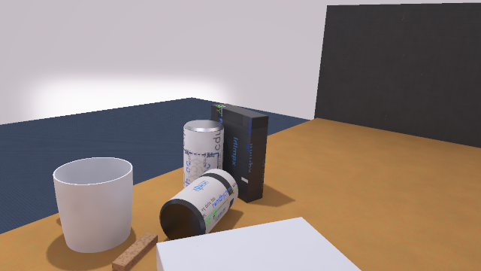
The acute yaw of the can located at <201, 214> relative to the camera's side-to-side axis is 70 degrees.
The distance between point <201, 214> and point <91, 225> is 5.1 inches.
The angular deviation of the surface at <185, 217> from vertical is 0 degrees.
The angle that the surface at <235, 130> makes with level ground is 90 degrees.
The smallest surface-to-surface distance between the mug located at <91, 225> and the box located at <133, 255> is 0.8 inches.
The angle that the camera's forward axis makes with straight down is 74 degrees.
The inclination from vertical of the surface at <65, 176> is 1 degree.
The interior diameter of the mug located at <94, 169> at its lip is 3.5 inches.
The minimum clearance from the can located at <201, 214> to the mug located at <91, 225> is 1.5 inches.
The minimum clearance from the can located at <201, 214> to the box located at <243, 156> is 1.2 inches.
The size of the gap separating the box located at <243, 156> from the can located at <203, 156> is 0.2 inches.
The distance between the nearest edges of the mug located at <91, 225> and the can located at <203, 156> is 4.4 inches.
